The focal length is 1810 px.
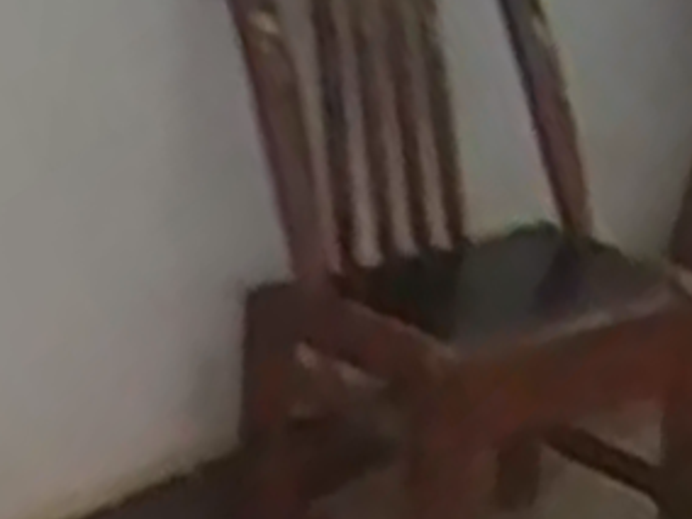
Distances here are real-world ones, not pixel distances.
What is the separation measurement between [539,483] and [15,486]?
0.533m

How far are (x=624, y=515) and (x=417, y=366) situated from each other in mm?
465

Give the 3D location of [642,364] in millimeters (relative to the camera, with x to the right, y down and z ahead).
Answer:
(258, 91, 1575)

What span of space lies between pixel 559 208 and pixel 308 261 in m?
0.236

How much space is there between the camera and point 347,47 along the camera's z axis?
159.2 cm

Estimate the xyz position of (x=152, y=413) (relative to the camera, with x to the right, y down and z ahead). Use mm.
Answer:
(-165, 133, 1602)

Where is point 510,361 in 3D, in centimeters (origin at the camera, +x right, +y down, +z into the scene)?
(14.9, 9.3, 165.2)

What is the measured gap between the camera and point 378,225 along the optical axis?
62.76 inches

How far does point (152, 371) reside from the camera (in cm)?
160.3

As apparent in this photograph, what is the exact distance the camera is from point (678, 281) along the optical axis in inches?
60.16

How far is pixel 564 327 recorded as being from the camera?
5.291ft

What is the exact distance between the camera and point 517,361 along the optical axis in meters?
1.646

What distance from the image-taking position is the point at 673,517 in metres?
1.647

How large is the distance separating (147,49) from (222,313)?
9.10 inches

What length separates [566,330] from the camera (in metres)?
1.613

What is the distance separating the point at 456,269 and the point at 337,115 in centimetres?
17.2

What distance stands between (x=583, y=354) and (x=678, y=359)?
0.097 m

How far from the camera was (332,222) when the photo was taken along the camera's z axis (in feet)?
5.135
